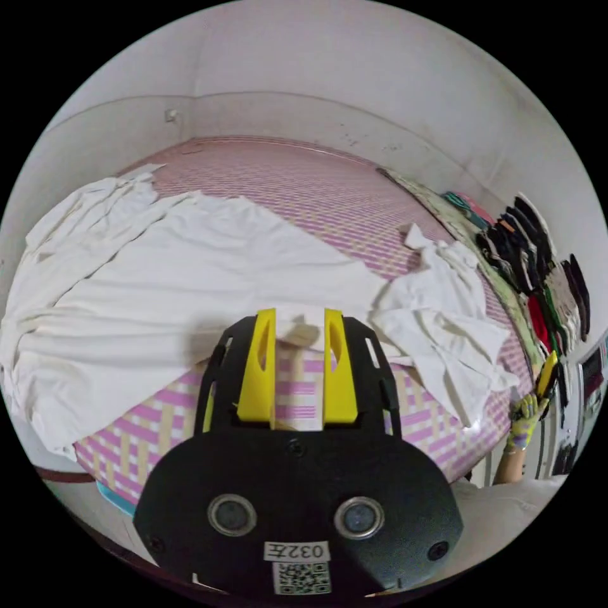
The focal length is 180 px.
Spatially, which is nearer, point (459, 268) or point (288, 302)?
point (288, 302)

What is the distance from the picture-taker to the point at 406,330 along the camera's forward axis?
27.8 centimetres

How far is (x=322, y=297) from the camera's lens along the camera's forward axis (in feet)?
0.942

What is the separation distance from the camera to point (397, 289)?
327 mm

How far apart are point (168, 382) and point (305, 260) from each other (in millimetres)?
293

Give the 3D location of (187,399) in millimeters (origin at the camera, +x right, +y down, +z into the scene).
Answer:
(-141, 104, 165)

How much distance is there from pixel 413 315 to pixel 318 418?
0.245m

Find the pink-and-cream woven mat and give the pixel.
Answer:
(354, 203)

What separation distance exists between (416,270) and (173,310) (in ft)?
1.742

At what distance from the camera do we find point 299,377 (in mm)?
212

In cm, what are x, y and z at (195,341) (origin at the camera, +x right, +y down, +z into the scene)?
(-14.7, 4.1, 20.5)

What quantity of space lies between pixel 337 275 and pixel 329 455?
0.957 ft

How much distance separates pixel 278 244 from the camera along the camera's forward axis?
0.342m

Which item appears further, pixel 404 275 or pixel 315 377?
pixel 404 275

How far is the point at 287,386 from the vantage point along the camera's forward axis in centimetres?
20.3

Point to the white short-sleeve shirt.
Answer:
[183, 266]

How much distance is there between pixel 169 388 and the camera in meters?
0.165

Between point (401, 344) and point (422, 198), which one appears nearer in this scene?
point (401, 344)

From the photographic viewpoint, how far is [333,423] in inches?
2.43
